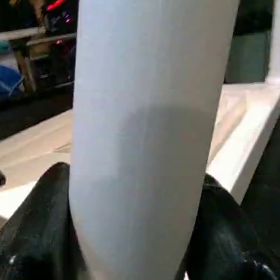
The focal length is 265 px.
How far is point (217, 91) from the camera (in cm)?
6.3
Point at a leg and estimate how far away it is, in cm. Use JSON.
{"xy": [150, 139], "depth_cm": 6.1}
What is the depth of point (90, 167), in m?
0.069
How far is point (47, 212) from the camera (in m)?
0.072
